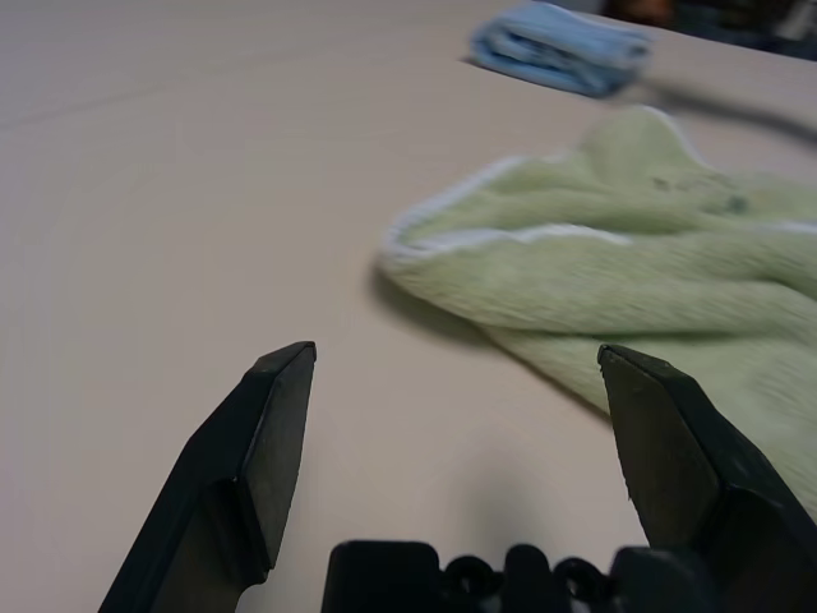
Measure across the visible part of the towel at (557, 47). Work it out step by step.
Actual size ≈ 15.6 cm
Opposite edges: (482, 25), (639, 72)
Size in the image = √((639 - 482)² + (72 - 25)²) = 164 px
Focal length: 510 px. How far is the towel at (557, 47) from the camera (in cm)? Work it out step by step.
Depth = focal length × actual size / size in the image = 510 × 15.6 / 164 = 48.5 cm
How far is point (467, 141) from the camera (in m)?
0.36
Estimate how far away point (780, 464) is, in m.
0.18
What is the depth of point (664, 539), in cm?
8.5
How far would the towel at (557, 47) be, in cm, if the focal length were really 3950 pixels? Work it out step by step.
Depth = focal length × actual size / size in the image = 3950 × 15.6 / 164 = 375.7 cm
